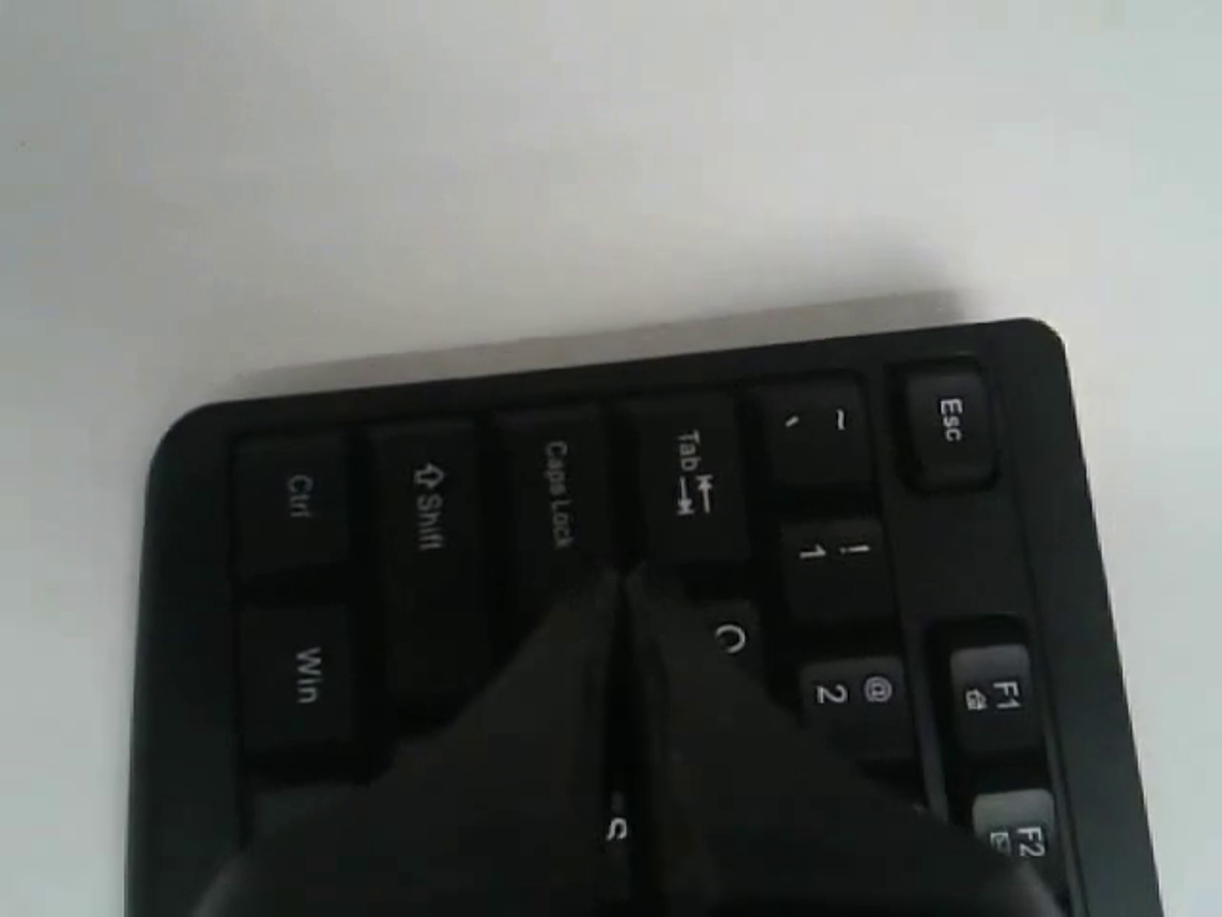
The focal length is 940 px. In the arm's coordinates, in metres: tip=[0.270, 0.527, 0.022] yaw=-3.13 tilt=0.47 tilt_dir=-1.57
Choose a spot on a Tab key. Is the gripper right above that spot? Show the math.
Tab key: pixel (688, 480)
Spot straight below the gripper: (614, 653)
Offset right in the image ≈ 0.009 m
Offset up in the image ≈ 0.026 m
Image right, in the arm's axes = (cos(yaw), sin(yaw)) = (cos(-3.13), sin(-3.13)) = (-1.000, -0.012)
Image up, in the arm's axes = (-sin(yaw), cos(yaw)) = (0.012, -1.000)
Move = offset right × image right + offset up × image up = 0.009 × (-1.000, -0.012) + 0.026 × (0.012, -1.000) = (-0.009, -0.026) m
Target = tip + move = (0.270, 0.527) + (-0.009, -0.026) = (0.261, 0.501) m
Length of the move = √((-0.009)² + (-0.026)²) = 0.028 m
Lined up (within 0.02 m)? 0.028 ≥ 0.02, so no
